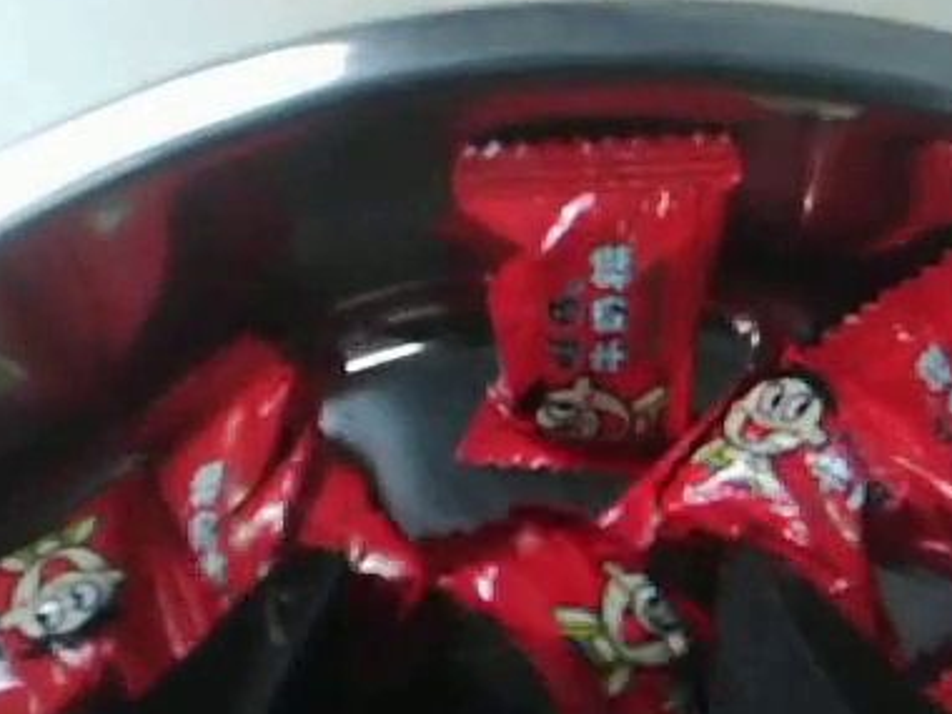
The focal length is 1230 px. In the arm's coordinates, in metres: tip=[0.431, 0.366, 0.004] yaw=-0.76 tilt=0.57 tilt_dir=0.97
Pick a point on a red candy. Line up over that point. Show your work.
Red candy: at (607, 224)
Going straight down, the gripper lands at: (539, 636)
Gap right in the picture ≈ 0.006 m
Gap up in the picture ≈ 0.040 m
Picture right, in the arm's axes = (cos(yaw), sin(yaw)) = (cos(-0.76), sin(-0.76)) = (0.725, -0.689)
Picture up, in the arm's axes = (-sin(yaw), cos(yaw)) = (0.689, 0.725)
Move = gap right × picture right + gap up × picture up = 0.006 × (0.725, -0.689) + 0.040 × (0.689, 0.725) = (0.032, 0.025) m
New position = tip + move = (0.431, 0.366) + (0.032, 0.025) = (0.463, 0.391) m
Length of the move = √(0.032² + 0.025²) = 0.041 m
Lined up already (within 0.02 m)? 0.041 ≥ 0.02, so no
